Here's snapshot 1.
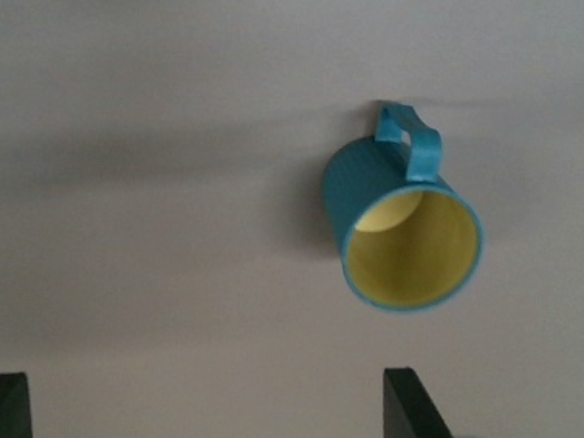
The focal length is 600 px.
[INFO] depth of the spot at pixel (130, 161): 41.2 cm
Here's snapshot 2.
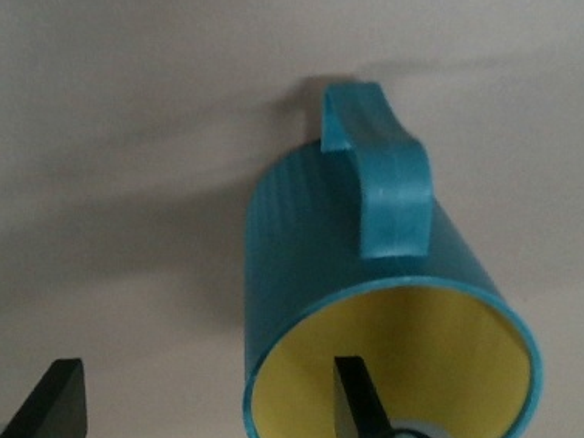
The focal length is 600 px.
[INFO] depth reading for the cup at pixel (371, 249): 15.8 cm
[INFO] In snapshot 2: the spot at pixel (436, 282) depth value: 15.3 cm
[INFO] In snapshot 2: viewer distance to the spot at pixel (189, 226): 24.6 cm
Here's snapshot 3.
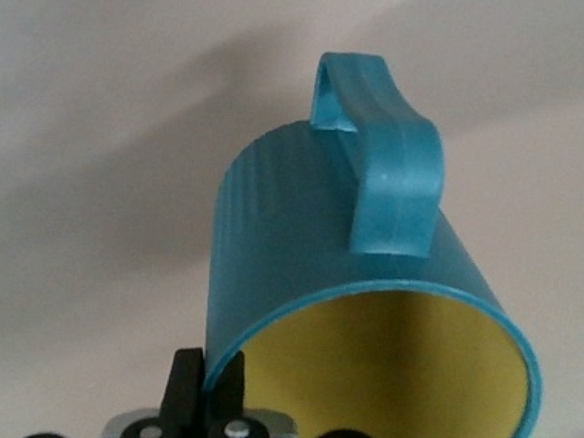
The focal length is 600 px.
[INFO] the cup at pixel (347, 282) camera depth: 13.1 cm
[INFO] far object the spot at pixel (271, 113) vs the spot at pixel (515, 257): the spot at pixel (515, 257)
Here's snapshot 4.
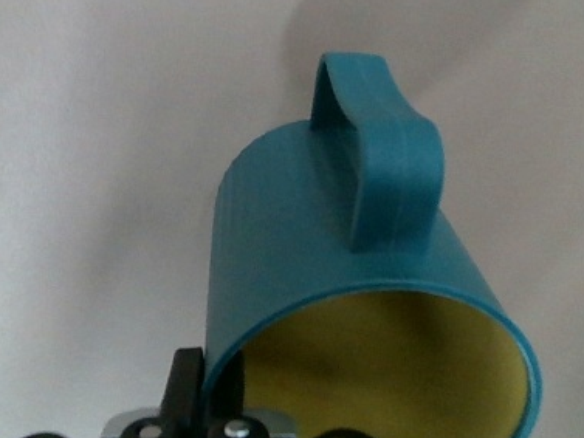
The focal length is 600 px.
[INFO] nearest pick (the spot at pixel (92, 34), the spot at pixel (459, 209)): the spot at pixel (92, 34)
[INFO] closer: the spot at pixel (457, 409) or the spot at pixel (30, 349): the spot at pixel (457, 409)
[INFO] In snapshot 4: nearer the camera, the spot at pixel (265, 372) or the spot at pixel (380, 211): the spot at pixel (380, 211)
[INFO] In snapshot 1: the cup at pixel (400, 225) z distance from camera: 44.8 cm
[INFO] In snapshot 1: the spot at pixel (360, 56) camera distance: 39.3 cm
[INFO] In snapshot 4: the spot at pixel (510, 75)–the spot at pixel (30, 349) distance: 29.9 cm
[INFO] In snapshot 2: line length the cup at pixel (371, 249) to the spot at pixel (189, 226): 10.8 cm
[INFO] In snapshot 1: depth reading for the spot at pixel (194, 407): 52.2 cm
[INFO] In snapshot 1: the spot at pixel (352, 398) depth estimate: 53.1 cm
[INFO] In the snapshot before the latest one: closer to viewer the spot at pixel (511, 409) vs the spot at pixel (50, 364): the spot at pixel (511, 409)
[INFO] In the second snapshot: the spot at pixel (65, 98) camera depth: 21.3 cm
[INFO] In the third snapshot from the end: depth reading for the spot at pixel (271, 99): 22.0 cm
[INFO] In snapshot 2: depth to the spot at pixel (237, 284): 26.3 cm
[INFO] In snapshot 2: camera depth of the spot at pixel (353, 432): 12.9 cm
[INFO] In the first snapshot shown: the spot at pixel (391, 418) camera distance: 15.0 cm
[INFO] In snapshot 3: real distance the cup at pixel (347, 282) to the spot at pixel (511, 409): 6.7 cm
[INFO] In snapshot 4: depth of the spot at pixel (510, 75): 28.4 cm
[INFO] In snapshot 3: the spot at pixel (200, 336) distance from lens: 39.0 cm
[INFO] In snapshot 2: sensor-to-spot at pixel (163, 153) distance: 22.8 cm
